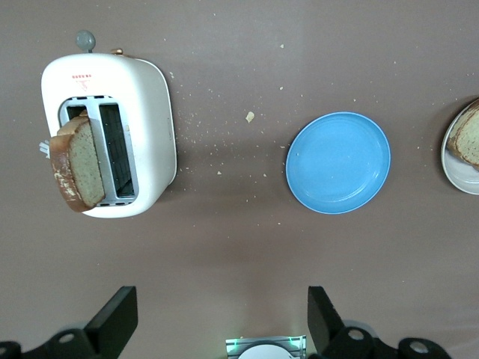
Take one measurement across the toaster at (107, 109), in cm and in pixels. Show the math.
Physical size: about 21.6 cm
Opposite edges: (97, 53), (128, 215)
Size in the image = sqrt((128 - 97)^2 + (215 - 53)^2) = 165 px
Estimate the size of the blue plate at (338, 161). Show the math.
Physical size: about 19.7 cm
Opposite edges: (286, 163), (389, 163)
Size in the image = 389 - 286 = 103 px
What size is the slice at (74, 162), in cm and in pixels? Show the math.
Physical size: about 10.5 cm
Opposite edges: (66, 124), (84, 210)
Size in the image = sqrt((84 - 66)^2 + (210 - 124)^2) = 88 px
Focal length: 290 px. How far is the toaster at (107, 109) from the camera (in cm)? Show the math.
Distance from the camera = focal length * physical size / size in the image = 290 * 21.6 / 165 = 38.0 cm
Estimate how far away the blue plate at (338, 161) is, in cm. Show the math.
Distance from the camera = focal length * physical size / size in the image = 290 * 19.7 / 103 = 55.5 cm
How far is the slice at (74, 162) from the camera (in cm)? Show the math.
Distance from the camera = focal length * physical size / size in the image = 290 * 10.5 / 88 = 34.6 cm
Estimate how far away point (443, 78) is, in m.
0.522
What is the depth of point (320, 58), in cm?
50.6
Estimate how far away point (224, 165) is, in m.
0.563
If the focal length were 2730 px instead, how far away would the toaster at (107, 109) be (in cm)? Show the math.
Distance from the camera = focal length * physical size / size in the image = 2730 * 21.6 / 165 = 357.4 cm
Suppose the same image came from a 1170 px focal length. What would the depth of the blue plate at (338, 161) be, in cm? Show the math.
Distance from the camera = focal length * physical size / size in the image = 1170 * 19.7 / 103 = 223.8 cm
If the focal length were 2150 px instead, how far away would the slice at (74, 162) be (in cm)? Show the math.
Distance from the camera = focal length * physical size / size in the image = 2150 * 10.5 / 88 = 256.5 cm
